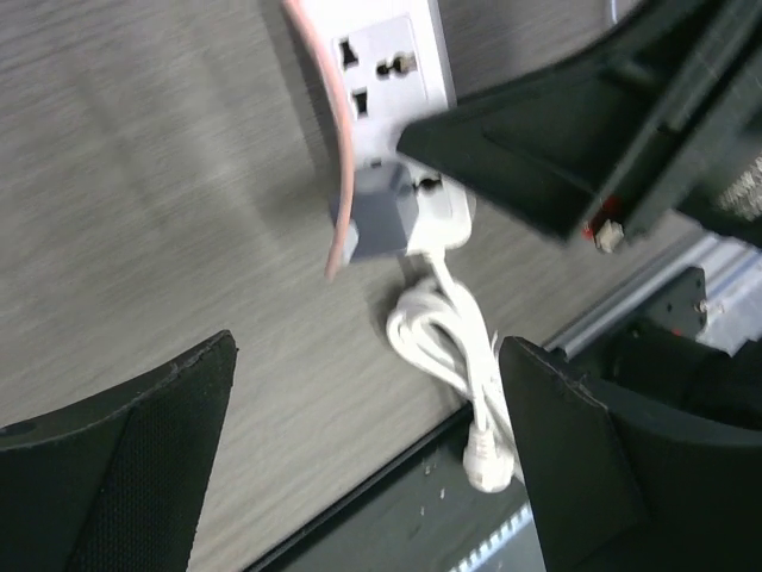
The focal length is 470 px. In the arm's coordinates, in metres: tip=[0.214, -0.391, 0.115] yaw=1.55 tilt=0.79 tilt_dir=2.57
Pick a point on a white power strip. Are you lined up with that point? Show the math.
White power strip: pixel (387, 48)
Spot straight below the gripper: (280, 285)
Offset right in the image: about 0.033 m
Offset up in the image: about 0.103 m
Image right, in the arm's axes = (cos(yaw), sin(yaw)) = (cos(1.55), sin(1.55)) = (0.021, 1.000)
Image up, in the arm's axes = (-sin(yaw), cos(yaw)) = (-1.000, 0.021)
Move = offset right * image right + offset up * image up = 0.033 * (0.021, 1.000) + 0.103 * (-1.000, 0.021) = (-0.102, 0.035) m
Goal = tip + move = (0.214, -0.391) + (-0.102, 0.035) = (0.112, -0.356) m
Length of the move = sqrt((-0.102)^2 + 0.035^2) = 0.108 m
Lined up (within 0.02 m)? 0.108 >= 0.02, so no
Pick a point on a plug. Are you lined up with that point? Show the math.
Plug: pixel (488, 461)
Spot straight below the gripper: (280, 285)
Offset right in the image: about 0.122 m
Offset up in the image: about -0.121 m
Image right, in the arm's axes = (cos(yaw), sin(yaw)) = (cos(1.55), sin(1.55)) = (0.021, 1.000)
Image up, in the arm's axes = (-sin(yaw), cos(yaw)) = (-1.000, 0.021)
Move = offset right * image right + offset up * image up = 0.122 * (0.021, 1.000) + (-0.121) * (-1.000, 0.021) = (0.124, 0.119) m
Goal = tip + move = (0.214, -0.391) + (0.124, 0.119) = (0.338, -0.272) m
Length of the move = sqrt(0.124^2 + 0.119^2) = 0.172 m
Lined up (within 0.02 m)? 0.172 >= 0.02, so no
